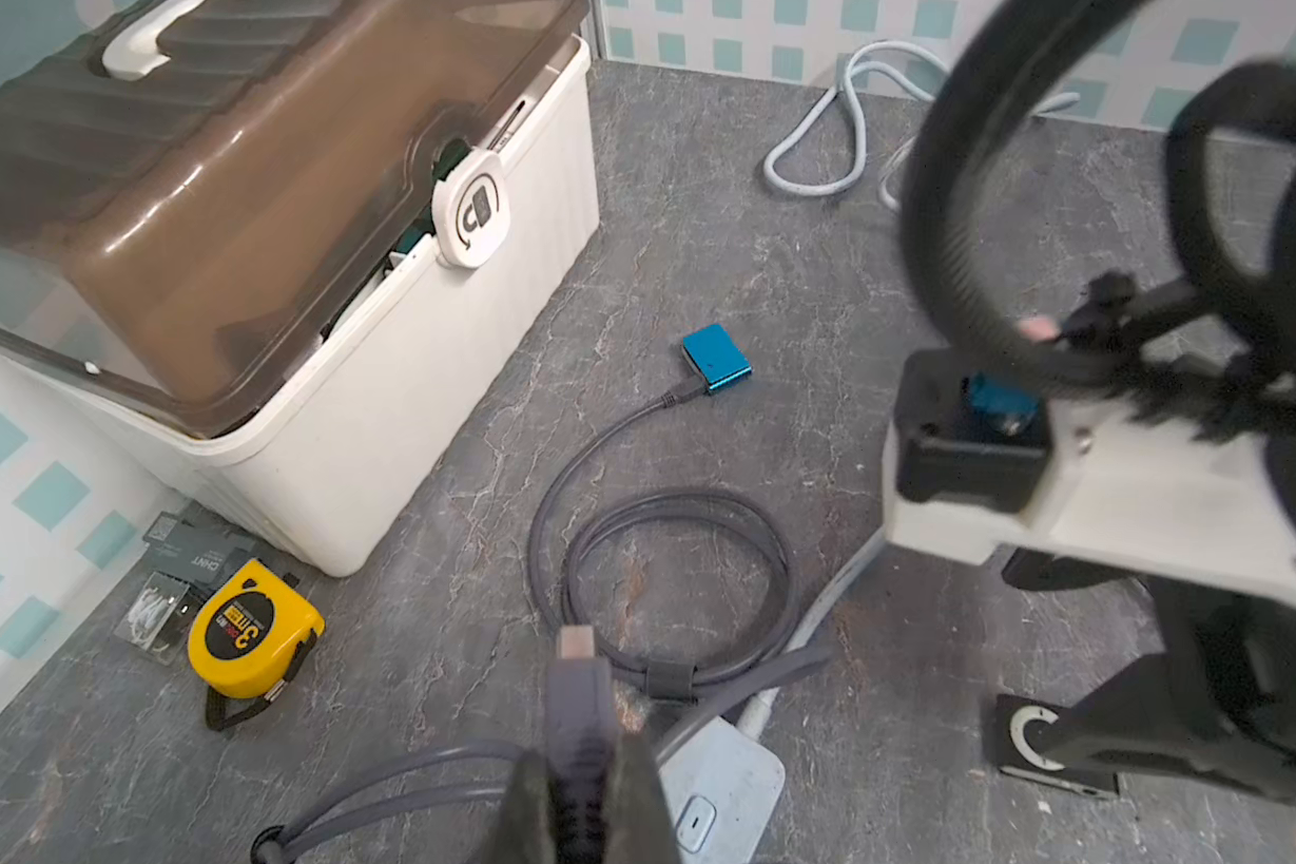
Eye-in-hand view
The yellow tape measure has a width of 58 mm.
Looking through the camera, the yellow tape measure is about 356 mm away.
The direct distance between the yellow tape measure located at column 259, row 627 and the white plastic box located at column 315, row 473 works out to 89 mm.
